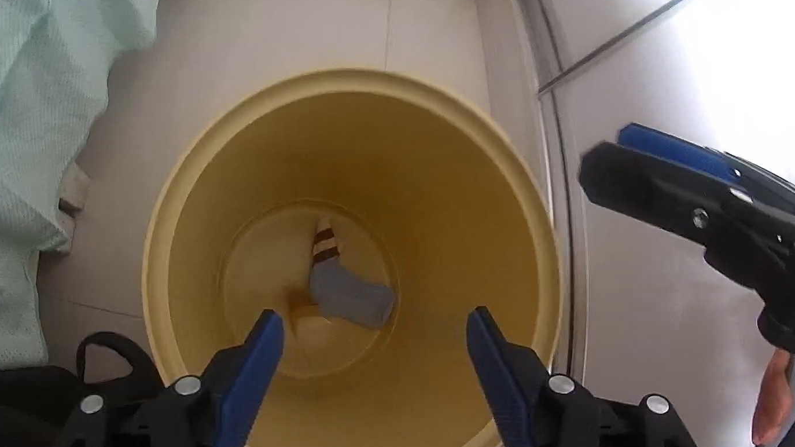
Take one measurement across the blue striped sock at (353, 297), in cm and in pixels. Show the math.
Real span: about 13.4 cm
Edges: (311, 251), (381, 328)
Span in the image = sqrt((381 - 311)^2 + (328 - 251)^2) = 104 px
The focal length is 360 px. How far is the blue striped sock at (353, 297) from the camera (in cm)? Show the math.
Distance = focal length * real span / span in the image = 360 * 13.4 / 104 = 46.4 cm
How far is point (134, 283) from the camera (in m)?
0.369
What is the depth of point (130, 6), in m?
0.243
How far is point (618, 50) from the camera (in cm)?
37.4
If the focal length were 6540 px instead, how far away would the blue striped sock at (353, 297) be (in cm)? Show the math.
Distance = focal length * real span / span in the image = 6540 * 13.4 / 104 = 842.7 cm
